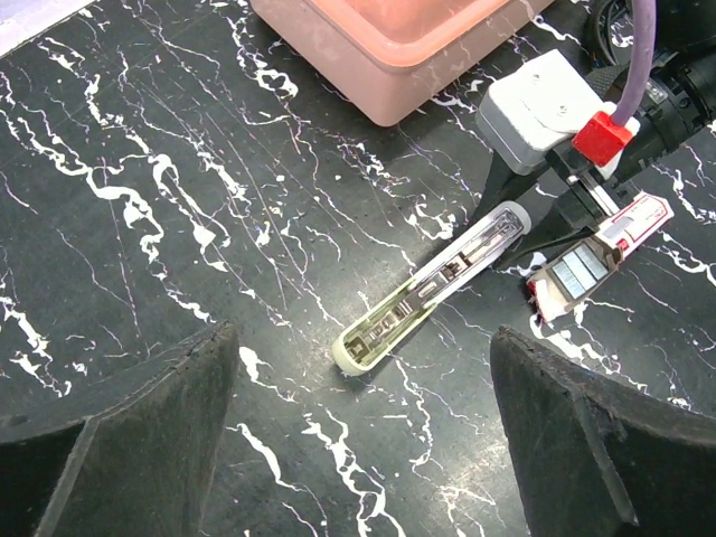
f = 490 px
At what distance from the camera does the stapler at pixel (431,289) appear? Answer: ~35 centimetres
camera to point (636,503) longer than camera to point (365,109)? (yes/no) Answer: No
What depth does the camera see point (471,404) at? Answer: ~37 centimetres
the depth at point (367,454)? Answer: ~35 centimetres
